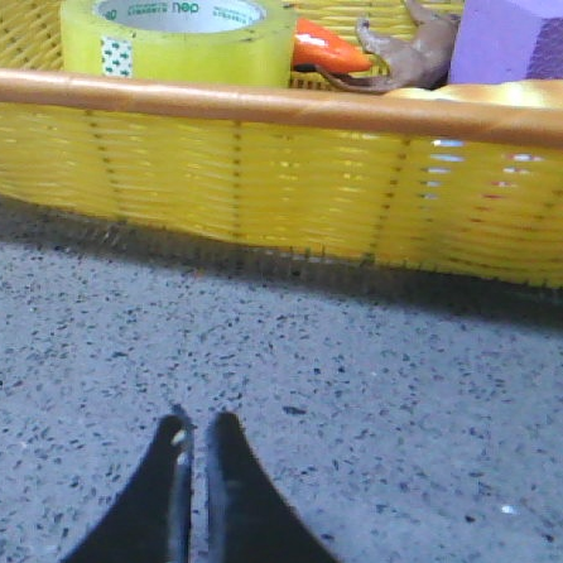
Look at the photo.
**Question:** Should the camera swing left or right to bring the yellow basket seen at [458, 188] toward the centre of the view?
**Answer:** right

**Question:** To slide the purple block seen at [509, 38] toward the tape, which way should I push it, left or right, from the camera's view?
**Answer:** left

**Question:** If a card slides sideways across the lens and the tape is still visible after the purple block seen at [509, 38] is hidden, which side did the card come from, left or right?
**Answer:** right

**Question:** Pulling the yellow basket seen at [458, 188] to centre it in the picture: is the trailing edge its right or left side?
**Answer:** right

